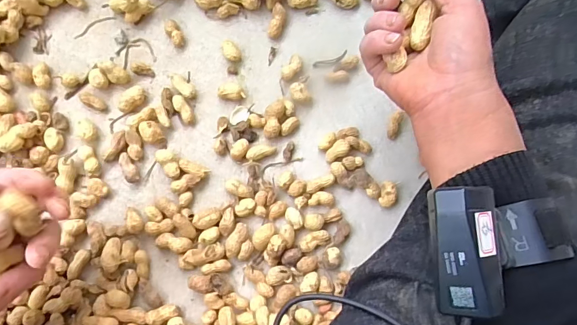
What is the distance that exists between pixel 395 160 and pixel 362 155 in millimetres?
33

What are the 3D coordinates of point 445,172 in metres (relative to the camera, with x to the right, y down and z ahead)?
(0.102, 0.007, 0.268)

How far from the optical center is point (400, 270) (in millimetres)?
303

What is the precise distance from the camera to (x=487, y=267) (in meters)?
0.219

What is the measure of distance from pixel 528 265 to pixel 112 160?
33.1cm

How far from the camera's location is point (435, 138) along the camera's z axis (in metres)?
0.276

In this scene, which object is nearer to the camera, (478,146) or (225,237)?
(478,146)

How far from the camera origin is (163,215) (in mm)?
365

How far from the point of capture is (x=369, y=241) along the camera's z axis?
39.3 centimetres

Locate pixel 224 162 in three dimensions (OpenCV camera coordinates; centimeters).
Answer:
(-6.0, 0.0, 38.4)

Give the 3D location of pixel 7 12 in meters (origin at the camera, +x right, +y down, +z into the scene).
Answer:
(-0.255, -0.136, 0.366)

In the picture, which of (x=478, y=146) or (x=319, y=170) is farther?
(x=319, y=170)

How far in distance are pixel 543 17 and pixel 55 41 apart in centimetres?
44.4

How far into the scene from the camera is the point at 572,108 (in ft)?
1.075

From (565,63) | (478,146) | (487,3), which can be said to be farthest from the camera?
(487,3)

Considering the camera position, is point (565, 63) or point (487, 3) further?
point (487, 3)

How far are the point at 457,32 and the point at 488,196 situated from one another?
0.361 feet

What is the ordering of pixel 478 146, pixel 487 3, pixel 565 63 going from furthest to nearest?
pixel 487 3 > pixel 565 63 > pixel 478 146

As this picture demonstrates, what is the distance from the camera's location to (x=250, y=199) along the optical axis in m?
0.375

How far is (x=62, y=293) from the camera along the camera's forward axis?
13.29 inches

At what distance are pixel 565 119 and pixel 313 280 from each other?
0.242 meters

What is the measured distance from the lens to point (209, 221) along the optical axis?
36.5cm

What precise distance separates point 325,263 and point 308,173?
8.4cm
